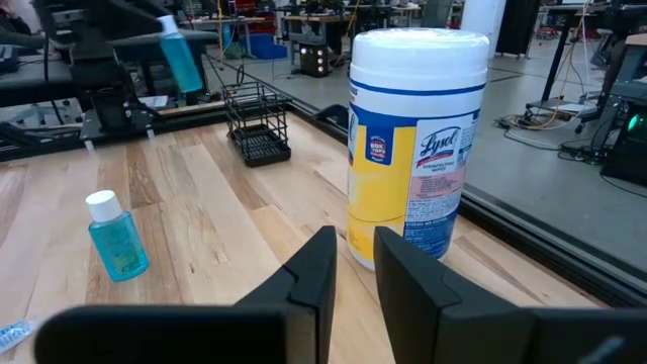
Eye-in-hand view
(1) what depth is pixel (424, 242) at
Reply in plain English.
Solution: 29.1 cm from the camera.
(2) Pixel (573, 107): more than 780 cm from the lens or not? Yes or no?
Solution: No.
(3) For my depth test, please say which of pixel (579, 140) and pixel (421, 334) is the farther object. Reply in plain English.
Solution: That would be pixel (579, 140).
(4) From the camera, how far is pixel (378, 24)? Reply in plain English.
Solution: That's 476.6 cm.
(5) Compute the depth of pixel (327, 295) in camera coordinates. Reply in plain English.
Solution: About 7.5 cm from the camera.
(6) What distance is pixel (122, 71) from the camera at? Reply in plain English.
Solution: It's roughly 59.5 cm from the lens.
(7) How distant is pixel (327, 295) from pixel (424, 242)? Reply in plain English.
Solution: Close to 23.5 cm.
